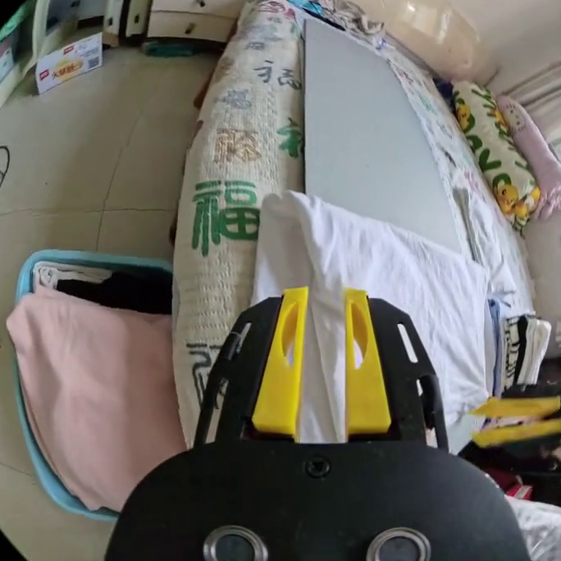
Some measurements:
Where in the image can you see the patterned quilt? (Use 'n/a' if it's out of view.)

(230, 155)

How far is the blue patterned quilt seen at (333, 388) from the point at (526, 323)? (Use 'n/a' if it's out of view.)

n/a

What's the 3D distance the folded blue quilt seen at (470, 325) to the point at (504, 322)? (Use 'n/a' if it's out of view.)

n/a

Give a pixel on the grey board, and its distance along the optical axis in m. (Use 'n/a' if it's out of view.)

(362, 130), 0.48 meters

